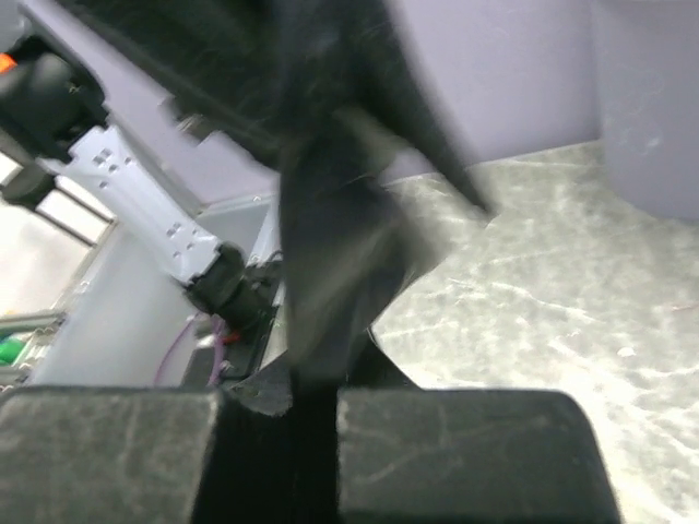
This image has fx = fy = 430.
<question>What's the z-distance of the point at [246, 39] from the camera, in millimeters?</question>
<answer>about 88 mm</answer>
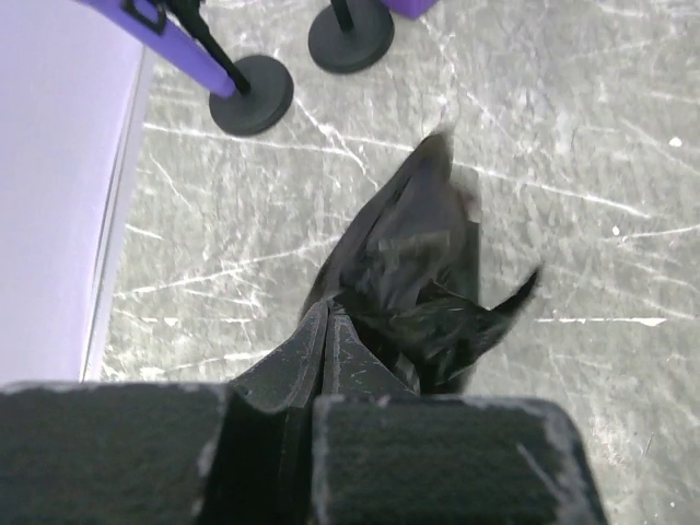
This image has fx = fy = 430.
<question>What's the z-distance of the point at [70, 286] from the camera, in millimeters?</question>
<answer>about 540 mm</answer>
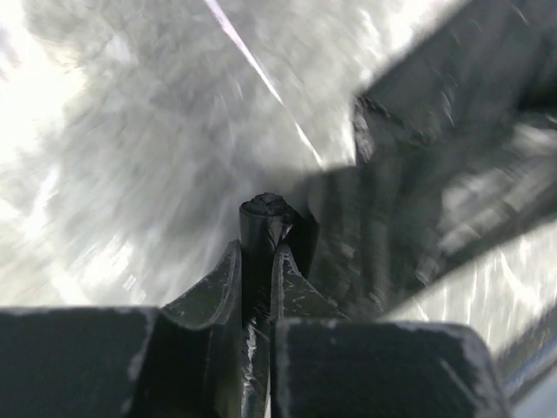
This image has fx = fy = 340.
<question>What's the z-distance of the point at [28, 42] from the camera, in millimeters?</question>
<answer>about 111 mm</answer>
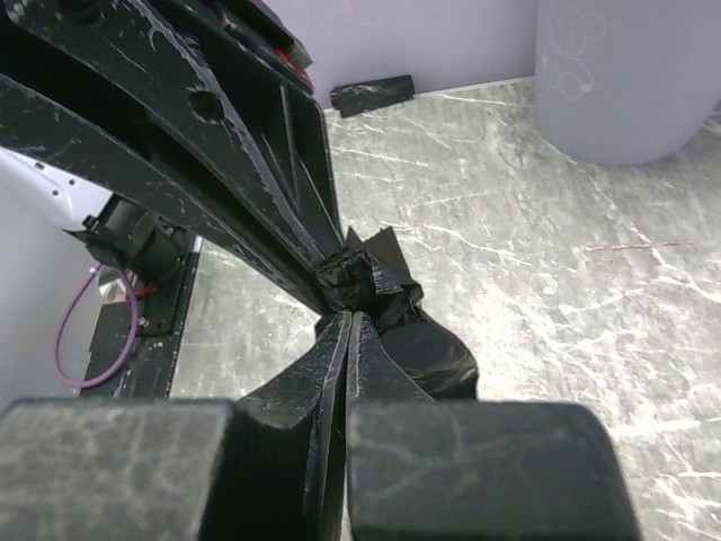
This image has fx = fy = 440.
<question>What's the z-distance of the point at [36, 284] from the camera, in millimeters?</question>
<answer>about 635 mm</answer>
